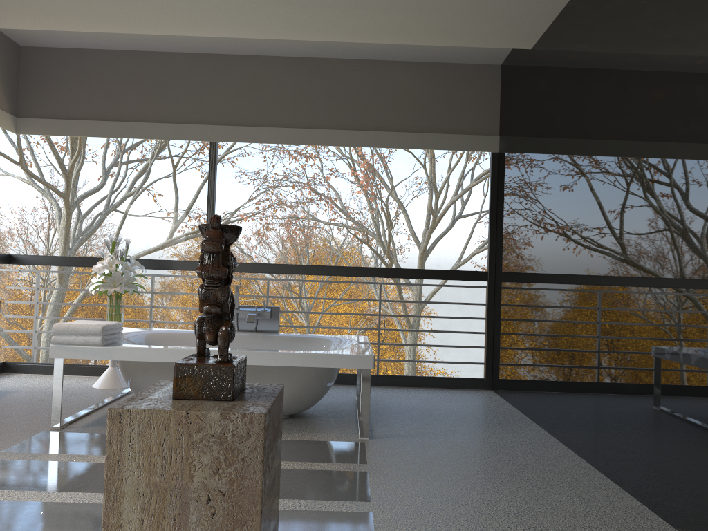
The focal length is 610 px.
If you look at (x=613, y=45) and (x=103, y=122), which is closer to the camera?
(x=613, y=45)

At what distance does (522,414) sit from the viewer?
4571mm

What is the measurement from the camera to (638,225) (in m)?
2.86

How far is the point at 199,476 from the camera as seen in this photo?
1.12 meters

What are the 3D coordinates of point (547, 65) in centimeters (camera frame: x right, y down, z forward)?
(136, -136, 430)

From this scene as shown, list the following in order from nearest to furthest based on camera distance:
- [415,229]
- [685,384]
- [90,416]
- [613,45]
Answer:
[685,384]
[613,45]
[90,416]
[415,229]

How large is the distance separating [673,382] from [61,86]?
5.49m

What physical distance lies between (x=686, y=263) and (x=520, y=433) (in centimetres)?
190

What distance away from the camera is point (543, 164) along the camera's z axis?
4327mm

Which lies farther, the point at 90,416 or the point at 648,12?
the point at 90,416

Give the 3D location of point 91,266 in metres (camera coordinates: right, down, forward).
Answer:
(-2.40, 0.07, 5.61)

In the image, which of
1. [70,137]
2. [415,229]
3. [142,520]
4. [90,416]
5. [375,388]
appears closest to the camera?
[142,520]

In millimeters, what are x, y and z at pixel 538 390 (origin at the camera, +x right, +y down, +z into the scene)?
(1279, 905, 4240)

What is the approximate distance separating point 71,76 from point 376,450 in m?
4.45

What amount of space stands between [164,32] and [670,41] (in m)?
3.54

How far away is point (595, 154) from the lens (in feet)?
11.2

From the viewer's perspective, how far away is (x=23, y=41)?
552 centimetres

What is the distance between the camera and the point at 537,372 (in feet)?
14.0

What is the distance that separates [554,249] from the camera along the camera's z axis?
4016mm

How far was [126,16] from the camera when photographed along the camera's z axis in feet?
14.4

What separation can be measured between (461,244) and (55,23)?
16.2ft

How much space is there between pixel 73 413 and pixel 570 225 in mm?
3445
